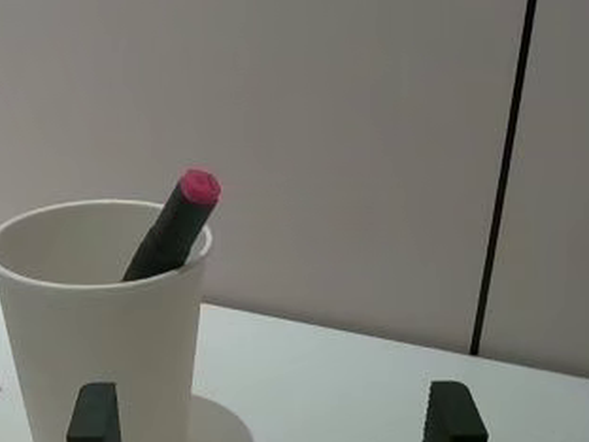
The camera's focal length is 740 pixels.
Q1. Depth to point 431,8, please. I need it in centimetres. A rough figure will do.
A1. Point 431,8 sits about 38 centimeters away.

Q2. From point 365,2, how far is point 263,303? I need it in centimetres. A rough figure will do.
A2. 19 centimeters

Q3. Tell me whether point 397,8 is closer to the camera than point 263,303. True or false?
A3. true

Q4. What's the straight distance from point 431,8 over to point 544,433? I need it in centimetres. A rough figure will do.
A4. That's roughly 22 centimeters.

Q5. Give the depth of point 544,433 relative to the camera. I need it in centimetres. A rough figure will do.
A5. The camera is 37 centimeters from point 544,433.

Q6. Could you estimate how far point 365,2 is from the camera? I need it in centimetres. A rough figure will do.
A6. Roughly 39 centimeters.

